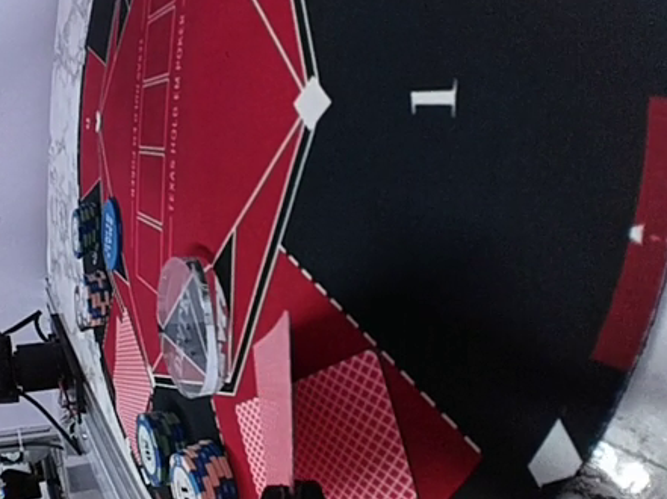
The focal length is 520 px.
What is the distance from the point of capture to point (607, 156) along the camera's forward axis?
78 millimetres

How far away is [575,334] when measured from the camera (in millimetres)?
84

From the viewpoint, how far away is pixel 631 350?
0.076 metres

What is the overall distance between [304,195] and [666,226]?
0.099m

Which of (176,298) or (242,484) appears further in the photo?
(176,298)

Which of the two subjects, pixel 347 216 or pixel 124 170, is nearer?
pixel 347 216

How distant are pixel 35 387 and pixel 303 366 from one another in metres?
0.541

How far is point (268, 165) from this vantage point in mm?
163

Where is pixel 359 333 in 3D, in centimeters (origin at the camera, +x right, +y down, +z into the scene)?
(0.7, 2.1, 13.2)

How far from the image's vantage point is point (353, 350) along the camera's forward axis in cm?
13.3

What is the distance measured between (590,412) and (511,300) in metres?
0.026

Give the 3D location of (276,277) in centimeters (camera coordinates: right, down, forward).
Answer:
(-1.8, 0.9, 16.3)

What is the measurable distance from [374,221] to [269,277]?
0.053 meters

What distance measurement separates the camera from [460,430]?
106 mm

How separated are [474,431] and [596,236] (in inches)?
1.89

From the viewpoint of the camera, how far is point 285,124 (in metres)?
0.155

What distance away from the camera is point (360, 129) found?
0.417 feet

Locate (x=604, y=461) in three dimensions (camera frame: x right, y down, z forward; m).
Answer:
(0.049, 0.038, 0.080)

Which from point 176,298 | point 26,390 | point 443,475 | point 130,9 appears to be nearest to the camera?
point 443,475

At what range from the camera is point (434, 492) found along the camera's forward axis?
11.2 cm

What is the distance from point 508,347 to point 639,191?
0.039 m

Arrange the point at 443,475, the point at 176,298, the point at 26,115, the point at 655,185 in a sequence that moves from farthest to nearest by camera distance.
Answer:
the point at 26,115, the point at 176,298, the point at 443,475, the point at 655,185

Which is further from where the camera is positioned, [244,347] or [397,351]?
[244,347]
